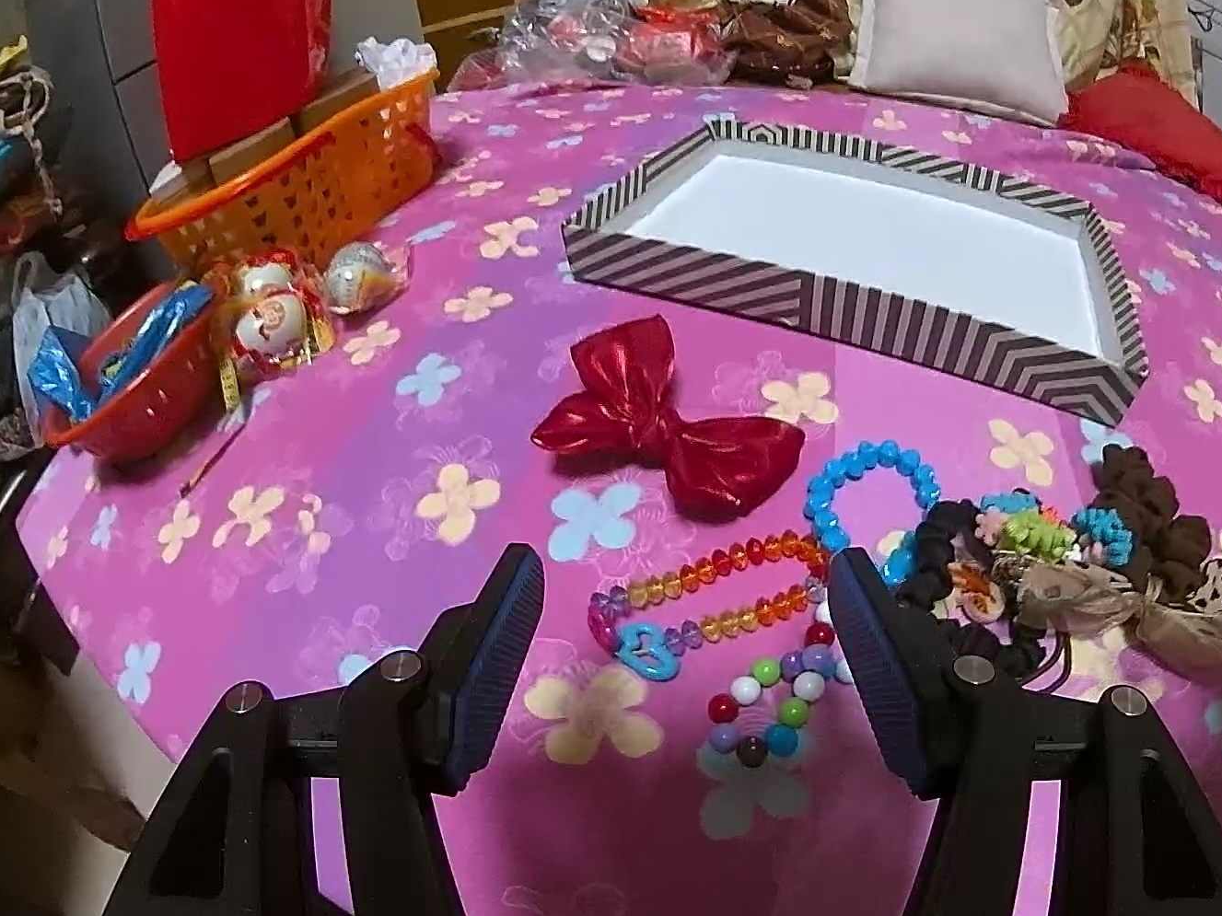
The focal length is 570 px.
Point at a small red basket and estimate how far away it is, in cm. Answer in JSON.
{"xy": [196, 371], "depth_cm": 25.9}
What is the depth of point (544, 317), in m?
0.32
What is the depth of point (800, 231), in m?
0.36
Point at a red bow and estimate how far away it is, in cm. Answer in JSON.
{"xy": [724, 466], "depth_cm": 21.6}
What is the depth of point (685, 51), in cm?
78.1
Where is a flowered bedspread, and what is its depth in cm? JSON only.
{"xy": [380, 474], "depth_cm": 24.0}
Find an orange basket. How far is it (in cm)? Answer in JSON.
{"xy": [314, 196], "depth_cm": 35.4}
